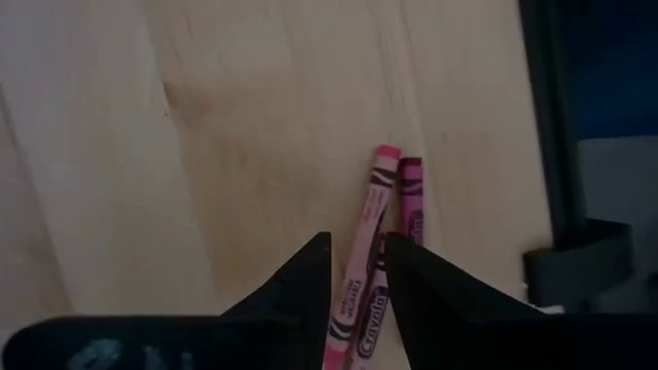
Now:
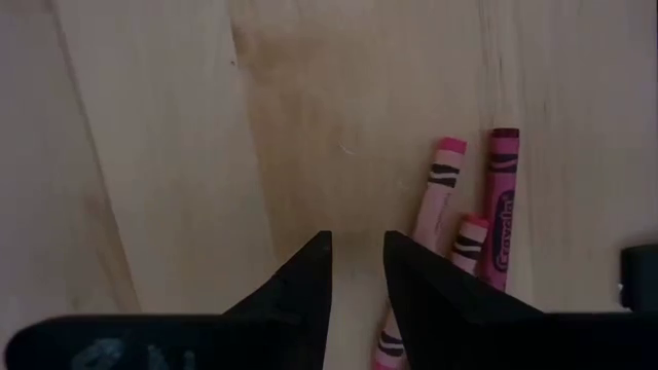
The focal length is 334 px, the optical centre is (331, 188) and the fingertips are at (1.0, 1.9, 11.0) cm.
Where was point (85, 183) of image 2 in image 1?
[25, 226]
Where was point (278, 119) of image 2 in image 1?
[210, 162]
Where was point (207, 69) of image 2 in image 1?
[142, 120]
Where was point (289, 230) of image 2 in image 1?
[226, 260]
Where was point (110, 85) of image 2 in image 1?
[47, 135]
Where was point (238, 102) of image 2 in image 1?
[172, 148]
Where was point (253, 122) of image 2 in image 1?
[187, 166]
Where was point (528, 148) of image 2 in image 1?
[433, 171]
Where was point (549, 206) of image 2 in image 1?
[456, 220]
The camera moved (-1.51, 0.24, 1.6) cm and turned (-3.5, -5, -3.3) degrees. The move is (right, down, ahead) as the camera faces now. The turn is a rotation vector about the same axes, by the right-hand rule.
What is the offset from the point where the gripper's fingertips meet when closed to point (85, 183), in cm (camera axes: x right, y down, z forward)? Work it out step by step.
Match in image 1: (25, 226)
Lens distortion: small
With the camera's turn undone = (25, 226) rotated by (3.5, 5, 3.3) degrees = (75, 188)
Disparity in x = 75 - 85 = -10 px
Pixels from centre = 75 - 331 = -256 px
Depth = (focal length · move right - pixels from centre · move ahead) / disparity = (334 · (-1.51) - (-256) · 1.6) / (-10) = (-504.34 - (-409.6)) / (-10) = -94.74 / (-10) = 9.5 cm
Right of the camera = (x - centre x) · depth / focal length = (85 - 331) · 9.5 / 334 = -7.0 cm
Down from the camera = (y - centre y) · depth / focal length = (183 - 188) · 9.5 / 334 = -0.1 cm
From the fingertips = (right, down, depth) - fingertips = (-7.0, -0.1, 9.5) - (1.0, 1.9, 11.0) = (-8.0, -2.0, -1.5) cm
If I closed now, would that point be between the fingertips? no
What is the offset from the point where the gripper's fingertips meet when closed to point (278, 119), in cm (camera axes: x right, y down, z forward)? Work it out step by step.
Match in image 1: (210, 162)
Lens distortion: small
With the camera's turn undone = (210, 162) rotated by (3.5, 5, 3.3) degrees = (244, 136)
Disparity in x = 244 - 278 = -34 px
Pixels from centre = 244 - 331 = -87 px
Depth = (focal length · move right - pixels from centre · move ahead) / disparity = (334 · (-1.51) - (-87) · 1.6) / (-34) = (-504.34 - (-139.2)) / (-34) = -365.14 / (-34) = 10.7 cm
Right of the camera = (x - centre x) · depth / focal length = (278 - 331) · 10.7 / 334 = -1.7 cm
Down from the camera = (y - centre y) · depth / focal length = (119 - 188) · 10.7 / 334 = -2.2 cm
From the fingertips = (right, down, depth) - fingertips = (-1.7, -2.2, 10.7) - (1.0, 1.9, 11.0) = (-2.7, -4.1, -0.3) cm
If I closed now, would that point be between the fingertips? no
